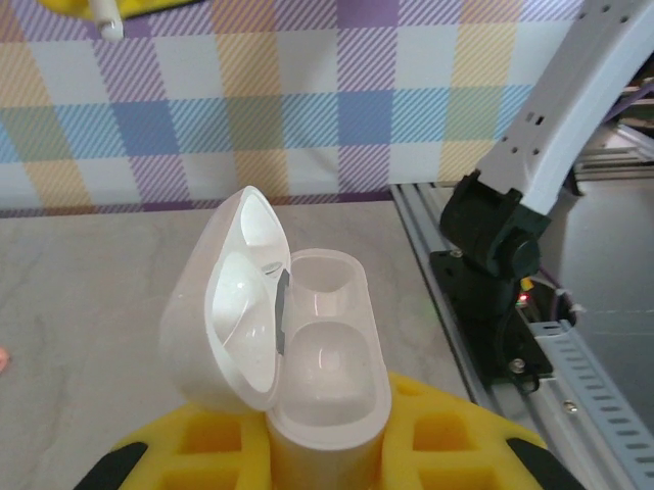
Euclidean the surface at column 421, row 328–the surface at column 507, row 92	432 mm
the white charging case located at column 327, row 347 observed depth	76 mm
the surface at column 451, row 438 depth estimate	67 mm
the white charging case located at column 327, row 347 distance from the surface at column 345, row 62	600 mm
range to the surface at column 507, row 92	633 mm
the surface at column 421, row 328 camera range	432 mm
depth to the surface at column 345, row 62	598 mm
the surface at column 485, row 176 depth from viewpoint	368 mm
